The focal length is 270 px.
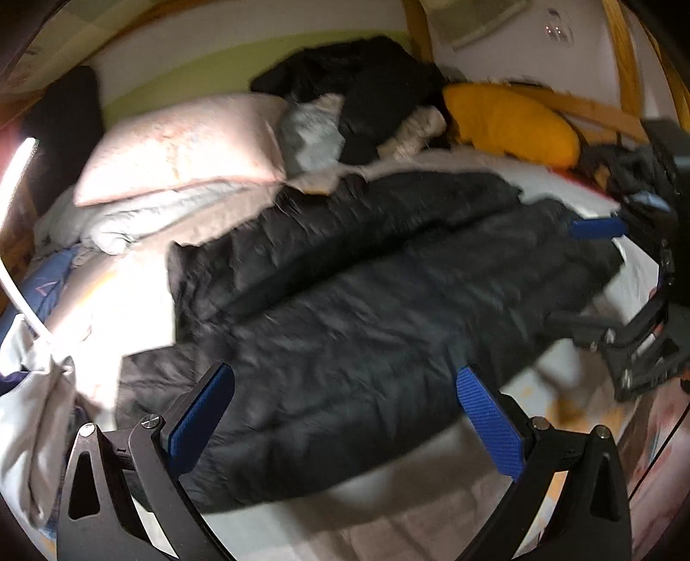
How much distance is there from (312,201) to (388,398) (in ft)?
1.19

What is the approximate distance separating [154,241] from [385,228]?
58.2 centimetres

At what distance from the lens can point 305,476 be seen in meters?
0.13

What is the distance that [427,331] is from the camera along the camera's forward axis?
0.541 ft

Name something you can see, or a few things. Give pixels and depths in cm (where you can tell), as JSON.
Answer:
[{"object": "black quilted puffer jacket", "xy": [345, 302], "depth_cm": 20.0}, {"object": "lit white lamp", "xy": [17, 173]}, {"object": "pink pillow", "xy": [181, 156], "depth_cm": 53.1}, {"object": "yellow cushion", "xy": [513, 121], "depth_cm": 54.0}]

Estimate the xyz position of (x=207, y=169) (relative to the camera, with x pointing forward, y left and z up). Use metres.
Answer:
(0.570, 0.351, 0.307)

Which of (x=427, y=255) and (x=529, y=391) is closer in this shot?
(x=529, y=391)

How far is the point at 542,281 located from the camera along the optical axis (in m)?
0.18

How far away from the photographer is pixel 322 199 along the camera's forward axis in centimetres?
43.9

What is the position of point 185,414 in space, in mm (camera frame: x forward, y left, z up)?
(68, 51, -41)

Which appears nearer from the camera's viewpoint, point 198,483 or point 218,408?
point 218,408

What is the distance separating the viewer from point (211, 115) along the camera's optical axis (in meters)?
0.54

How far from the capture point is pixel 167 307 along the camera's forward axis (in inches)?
12.55

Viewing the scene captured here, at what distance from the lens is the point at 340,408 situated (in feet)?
0.46

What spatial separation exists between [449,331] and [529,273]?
10.3cm

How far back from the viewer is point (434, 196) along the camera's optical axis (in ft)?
1.02

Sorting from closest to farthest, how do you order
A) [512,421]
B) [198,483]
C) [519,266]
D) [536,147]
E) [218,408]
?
[512,421] → [218,408] → [198,483] → [519,266] → [536,147]

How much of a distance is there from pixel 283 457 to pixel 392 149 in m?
0.78
